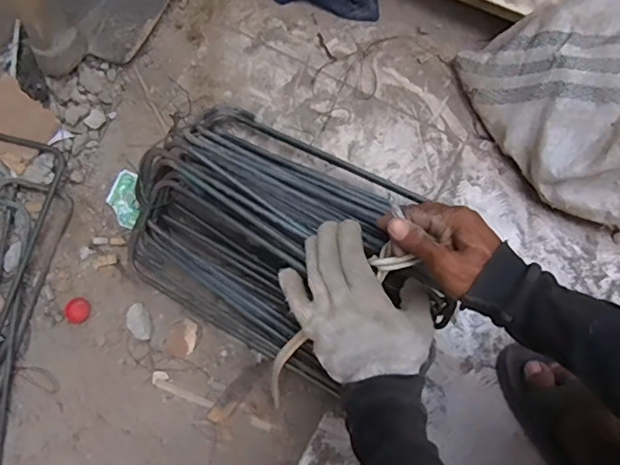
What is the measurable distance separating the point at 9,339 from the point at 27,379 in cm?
5.4

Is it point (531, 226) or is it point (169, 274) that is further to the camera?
point (531, 226)

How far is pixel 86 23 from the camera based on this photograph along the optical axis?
729mm

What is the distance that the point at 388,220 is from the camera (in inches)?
18.18

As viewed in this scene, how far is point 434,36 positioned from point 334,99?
0.175m

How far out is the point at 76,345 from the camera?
25.30 inches

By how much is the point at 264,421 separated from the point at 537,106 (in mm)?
514

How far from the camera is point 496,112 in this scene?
721 millimetres

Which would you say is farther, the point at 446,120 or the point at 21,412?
the point at 446,120

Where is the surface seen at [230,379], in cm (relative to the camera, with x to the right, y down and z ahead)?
(-9.7, 18.0, 64.6)

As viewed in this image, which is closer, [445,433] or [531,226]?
[445,433]

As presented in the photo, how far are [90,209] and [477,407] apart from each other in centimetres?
54.7

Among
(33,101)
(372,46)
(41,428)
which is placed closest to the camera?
(41,428)

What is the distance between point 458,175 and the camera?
2.406 ft

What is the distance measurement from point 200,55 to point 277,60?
112 millimetres

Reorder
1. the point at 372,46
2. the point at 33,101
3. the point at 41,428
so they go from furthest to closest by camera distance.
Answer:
the point at 372,46 > the point at 33,101 > the point at 41,428

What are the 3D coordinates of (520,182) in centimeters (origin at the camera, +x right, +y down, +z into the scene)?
(27.9, -6.6, 73.1)

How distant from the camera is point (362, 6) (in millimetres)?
778

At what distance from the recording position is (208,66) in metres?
0.760

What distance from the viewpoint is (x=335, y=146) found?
733 millimetres

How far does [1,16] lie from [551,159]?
734 mm

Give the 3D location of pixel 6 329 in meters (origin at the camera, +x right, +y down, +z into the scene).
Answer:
(-0.376, 0.121, 0.637)

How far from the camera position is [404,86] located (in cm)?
76.8
